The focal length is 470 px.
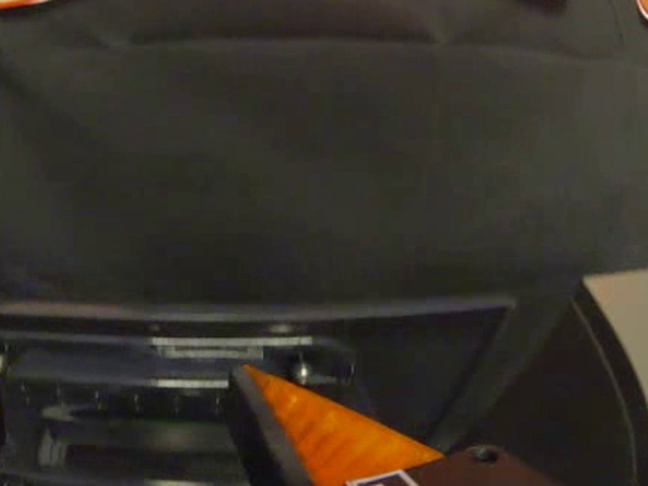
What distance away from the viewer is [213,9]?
41.8 centimetres

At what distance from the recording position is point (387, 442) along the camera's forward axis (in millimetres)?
116

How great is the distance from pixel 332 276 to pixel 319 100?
0.276m

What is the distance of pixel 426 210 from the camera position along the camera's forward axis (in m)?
0.614

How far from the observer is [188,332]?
21.3 cm

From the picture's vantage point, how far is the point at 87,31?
1.337ft

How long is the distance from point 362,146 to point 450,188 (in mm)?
143

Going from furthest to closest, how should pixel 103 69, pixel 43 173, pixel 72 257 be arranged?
1. pixel 72 257
2. pixel 43 173
3. pixel 103 69

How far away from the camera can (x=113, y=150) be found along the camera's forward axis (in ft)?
1.648

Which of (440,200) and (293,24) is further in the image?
(440,200)

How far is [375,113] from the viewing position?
0.521m

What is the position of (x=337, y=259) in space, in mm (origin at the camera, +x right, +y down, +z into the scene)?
(19, 25, 641)

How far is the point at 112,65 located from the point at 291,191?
26.8cm

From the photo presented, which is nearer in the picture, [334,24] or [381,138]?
[334,24]

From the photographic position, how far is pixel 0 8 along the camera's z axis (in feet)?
1.196

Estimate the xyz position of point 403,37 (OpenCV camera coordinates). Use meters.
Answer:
(0.107, -0.241, 0.470)

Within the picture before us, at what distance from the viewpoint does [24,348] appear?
0.655 ft

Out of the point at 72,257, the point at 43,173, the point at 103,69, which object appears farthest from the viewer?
the point at 72,257

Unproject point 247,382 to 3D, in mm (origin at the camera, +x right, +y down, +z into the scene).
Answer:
(-22, 54, 153)

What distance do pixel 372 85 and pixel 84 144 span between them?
347 millimetres

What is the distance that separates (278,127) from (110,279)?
347 millimetres

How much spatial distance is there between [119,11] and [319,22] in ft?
0.697

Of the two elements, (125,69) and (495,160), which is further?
(495,160)
